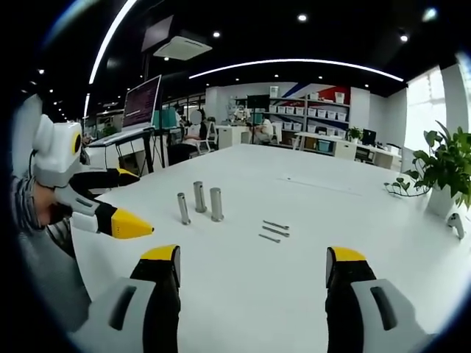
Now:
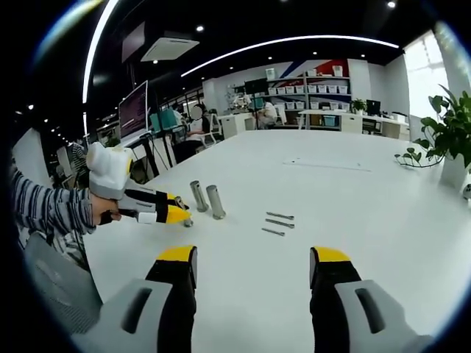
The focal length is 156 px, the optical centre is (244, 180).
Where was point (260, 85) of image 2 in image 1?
[262, 101]
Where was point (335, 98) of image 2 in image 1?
[333, 124]
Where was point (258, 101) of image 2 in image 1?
[257, 116]
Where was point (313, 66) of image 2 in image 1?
[316, 90]
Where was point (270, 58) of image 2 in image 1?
[276, 76]
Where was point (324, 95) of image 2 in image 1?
[323, 119]
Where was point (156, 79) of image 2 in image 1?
[164, 76]
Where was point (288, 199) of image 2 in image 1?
[283, 211]
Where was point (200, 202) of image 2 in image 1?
[200, 203]
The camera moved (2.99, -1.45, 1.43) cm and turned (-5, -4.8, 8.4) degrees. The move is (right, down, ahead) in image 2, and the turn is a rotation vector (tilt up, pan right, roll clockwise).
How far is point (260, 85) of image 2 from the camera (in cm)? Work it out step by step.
In image 1: (262, 101)
Lens distortion: too large to triangulate
Depth by eye ≈ 346.7 cm
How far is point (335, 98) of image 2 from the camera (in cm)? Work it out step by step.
In image 1: (333, 124)
Lens distortion: too large to triangulate
Depth by eye ≈ 370.7 cm
